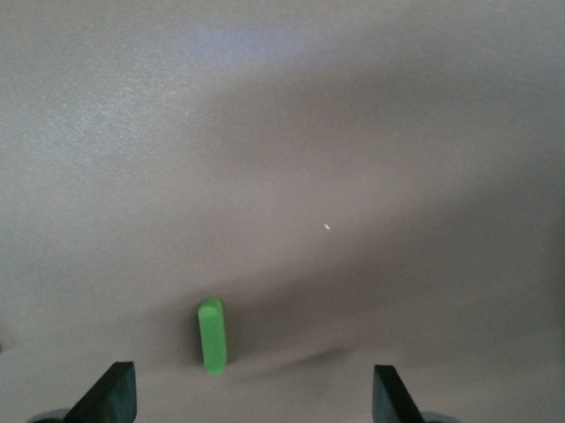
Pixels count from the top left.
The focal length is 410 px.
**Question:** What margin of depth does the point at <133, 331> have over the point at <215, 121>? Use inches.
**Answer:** ~0.9 inches

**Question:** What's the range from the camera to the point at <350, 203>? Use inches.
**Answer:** ~5.9 inches

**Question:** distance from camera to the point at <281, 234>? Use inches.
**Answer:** ~6.1 inches

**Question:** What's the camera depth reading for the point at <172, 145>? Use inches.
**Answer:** ~5.8 inches

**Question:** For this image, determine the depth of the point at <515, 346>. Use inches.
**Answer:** ~6.5 inches

